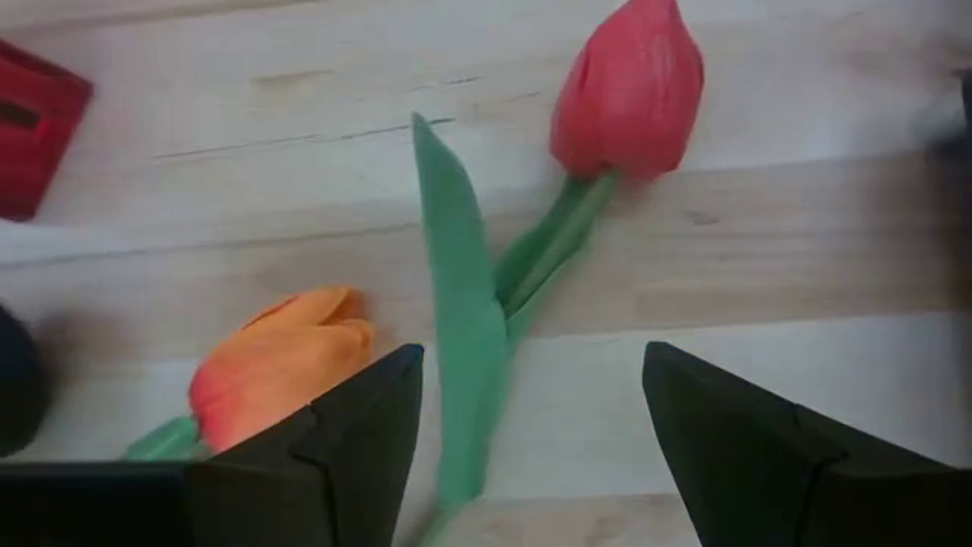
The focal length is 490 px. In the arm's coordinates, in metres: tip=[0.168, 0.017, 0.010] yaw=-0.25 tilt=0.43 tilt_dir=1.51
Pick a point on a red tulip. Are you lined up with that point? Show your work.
Red tulip: pixel (632, 88)
Going straight down, the gripper lands at: (534, 348)
Offset right in the picture ≈ 0.023 m
Offset up in the picture ≈ 0.061 m
Picture right, in the arm's axes = (cos(yaw), sin(yaw)) = (cos(-0.25), sin(-0.25)) = (0.969, -0.247)
Picture up, in the arm's axes = (-sin(yaw), cos(yaw)) = (0.247, 0.969)
Move = offset right × picture right + offset up × picture up = 0.023 × (0.969, -0.247) + 0.061 × (0.247, 0.969) = (0.037, 0.053) m
Target = tip + move = (0.168, 0.017) + (0.037, 0.053) = (0.205, 0.070) m
Distance to move = √(0.037² + 0.053²) = 0.065 m
Lined up (within 0.02 m)? 0.065 ≥ 0.02, so no
